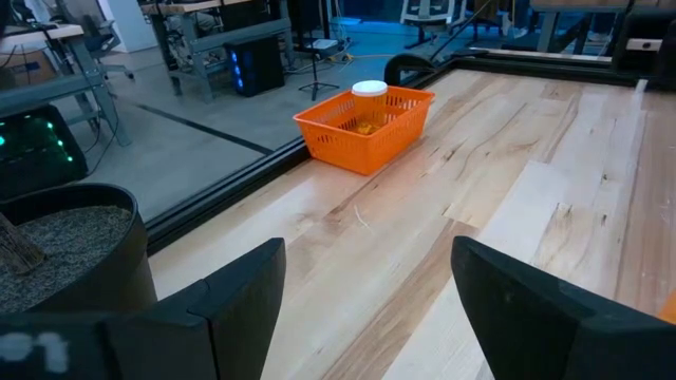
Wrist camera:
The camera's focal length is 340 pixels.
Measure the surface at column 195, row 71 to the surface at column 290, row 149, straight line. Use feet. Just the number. 10.1
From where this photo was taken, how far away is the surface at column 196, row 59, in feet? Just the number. 9.8
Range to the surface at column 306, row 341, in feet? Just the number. 0.7
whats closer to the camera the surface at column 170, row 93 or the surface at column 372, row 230 surface at column 372, row 230
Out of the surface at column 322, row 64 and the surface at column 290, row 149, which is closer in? surface at column 290, row 149
